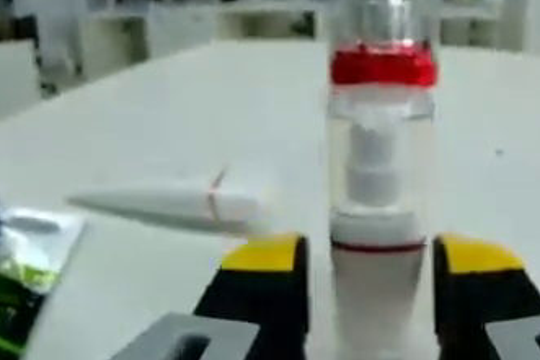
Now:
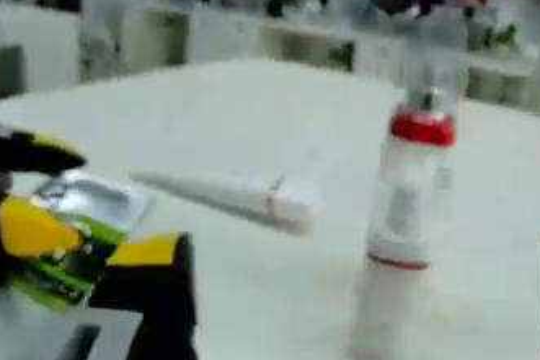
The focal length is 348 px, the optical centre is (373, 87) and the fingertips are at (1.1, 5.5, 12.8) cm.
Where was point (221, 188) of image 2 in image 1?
[154, 195]
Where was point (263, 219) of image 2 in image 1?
[206, 225]
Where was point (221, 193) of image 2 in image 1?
[155, 201]
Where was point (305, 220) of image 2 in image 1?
[255, 217]
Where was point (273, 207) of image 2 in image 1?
[216, 208]
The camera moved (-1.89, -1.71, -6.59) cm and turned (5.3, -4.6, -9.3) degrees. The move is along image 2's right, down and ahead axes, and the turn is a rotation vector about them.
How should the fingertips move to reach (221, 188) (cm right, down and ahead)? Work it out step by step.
Match in image 1: (154, 195)
Lens distortion: too large to triangulate
Depth by eye ≈ 27.4 cm
Right of the camera ≈ -13.4 cm
Down from the camera ≈ 8.8 cm
From the fingertips = (right, down, depth) - fingertips = (-13.4, 8.8, 27.4) - (1.1, 5.5, 12.8) = (-14.5, 3.3, 14.6) cm
Between the fingers? no
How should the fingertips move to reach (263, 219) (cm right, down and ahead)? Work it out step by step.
Match in image 1: (206, 225)
Lens distortion: too large to triangulate
Depth by eye ≈ 27.2 cm
Right of the camera ≈ -9.5 cm
Down from the camera ≈ 11.4 cm
From the fingertips = (right, down, depth) - fingertips = (-9.5, 11.4, 27.2) - (1.1, 5.5, 12.8) = (-10.6, 5.9, 14.4) cm
Between the fingers? no
